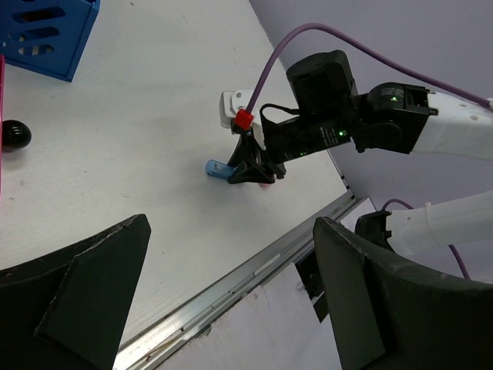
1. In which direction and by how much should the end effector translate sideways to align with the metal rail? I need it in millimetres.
27 millimetres right, roughly.
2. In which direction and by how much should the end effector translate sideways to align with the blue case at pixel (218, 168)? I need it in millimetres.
32 millimetres left, roughly.
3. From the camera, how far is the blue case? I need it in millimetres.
The depth is 487 millimetres.
